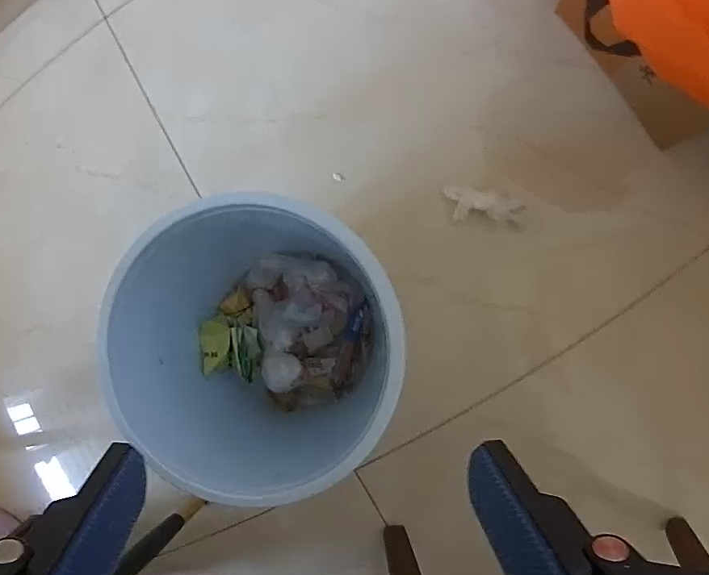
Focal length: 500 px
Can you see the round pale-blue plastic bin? Yes.
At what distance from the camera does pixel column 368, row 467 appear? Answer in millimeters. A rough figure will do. ~583 millimetres.
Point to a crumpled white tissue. column 484, row 203
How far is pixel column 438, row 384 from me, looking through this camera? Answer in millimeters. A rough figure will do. ~579 millimetres.
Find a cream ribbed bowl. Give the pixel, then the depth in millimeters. No cream ribbed bowl visible.
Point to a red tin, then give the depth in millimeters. Not in view.
